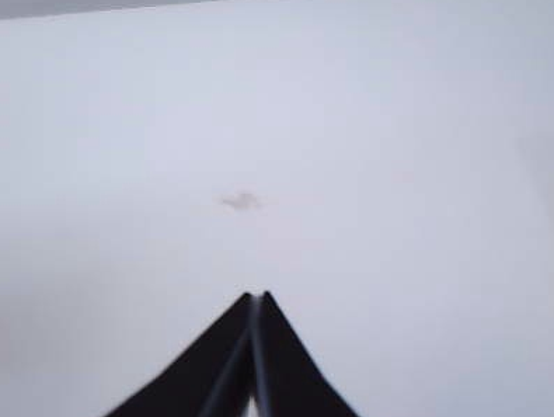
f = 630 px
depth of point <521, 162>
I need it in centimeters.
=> 30.4 centimeters
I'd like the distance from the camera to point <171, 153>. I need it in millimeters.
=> 347 millimeters
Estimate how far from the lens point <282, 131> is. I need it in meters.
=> 0.352 meters
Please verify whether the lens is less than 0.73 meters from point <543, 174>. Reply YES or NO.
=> YES
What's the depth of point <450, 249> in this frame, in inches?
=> 10.4 inches
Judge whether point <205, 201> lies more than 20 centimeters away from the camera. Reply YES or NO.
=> YES
